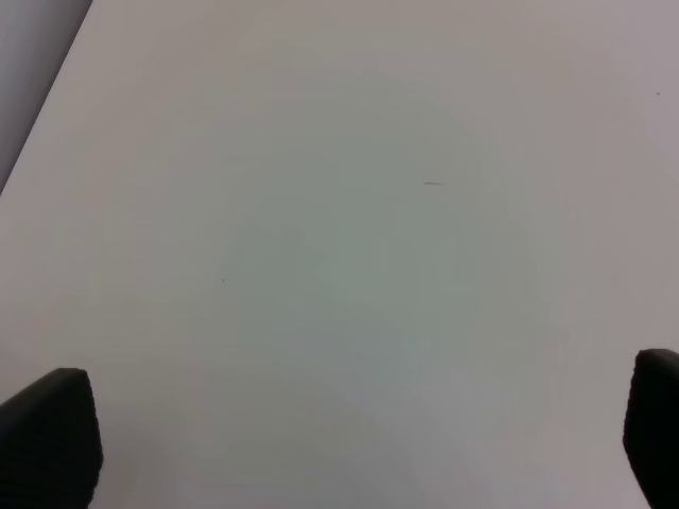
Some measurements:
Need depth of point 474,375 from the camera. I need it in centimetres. About 38.2 centimetres
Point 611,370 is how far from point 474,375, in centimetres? About 8.1 centimetres
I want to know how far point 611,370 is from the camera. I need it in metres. About 0.385 metres
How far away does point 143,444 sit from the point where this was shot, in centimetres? About 36.0 centimetres
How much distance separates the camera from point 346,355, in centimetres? About 38.8 centimetres
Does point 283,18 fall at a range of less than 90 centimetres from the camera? Yes
